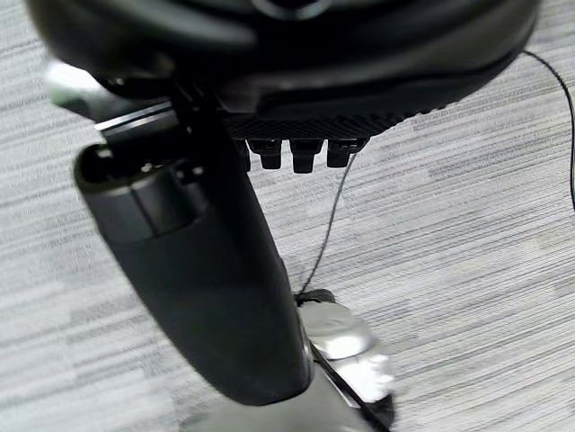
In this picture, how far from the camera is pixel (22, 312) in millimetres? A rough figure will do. 598
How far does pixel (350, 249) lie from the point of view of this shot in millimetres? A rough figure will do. 629
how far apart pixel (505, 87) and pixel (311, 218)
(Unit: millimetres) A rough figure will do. 573
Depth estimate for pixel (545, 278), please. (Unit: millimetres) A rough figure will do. 658
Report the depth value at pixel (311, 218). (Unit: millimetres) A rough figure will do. 627
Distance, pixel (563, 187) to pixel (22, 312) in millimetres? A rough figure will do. 1300
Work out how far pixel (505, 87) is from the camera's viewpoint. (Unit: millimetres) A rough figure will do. 657
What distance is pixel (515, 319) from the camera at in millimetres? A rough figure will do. 653
